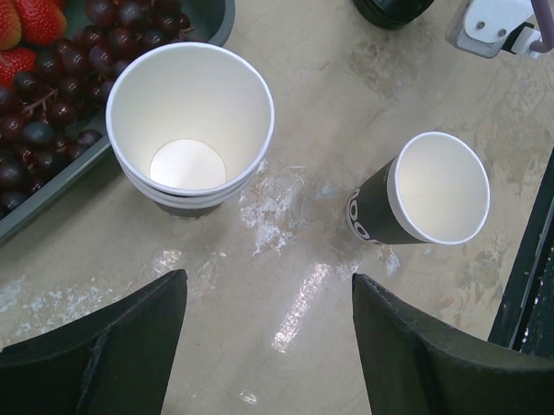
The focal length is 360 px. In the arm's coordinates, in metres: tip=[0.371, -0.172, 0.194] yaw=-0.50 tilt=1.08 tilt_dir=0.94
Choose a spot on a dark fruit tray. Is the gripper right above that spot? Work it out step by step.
Dark fruit tray: pixel (211, 16)
Where the gripper would land: (228, 293)
Offset right in the picture ≈ -0.030 m
Offset up in the picture ≈ 0.255 m
Picture right, in the arm's axes = (cos(yaw), sin(yaw)) = (cos(-0.50), sin(-0.50)) = (0.878, -0.479)
Picture up, in the arm's axes = (-sin(yaw), cos(yaw)) = (0.479, 0.878)
Move = offset right × picture right + offset up × picture up = -0.030 × (0.878, -0.479) + 0.255 × (0.479, 0.878) = (0.096, 0.238) m
Target = tip + move = (0.371, -0.172) + (0.096, 0.238) = (0.467, 0.066) m
Distance to move = √(0.096² + 0.238²) = 0.257 m
Lined up (within 0.02 m)? 0.257 ≥ 0.02, so no
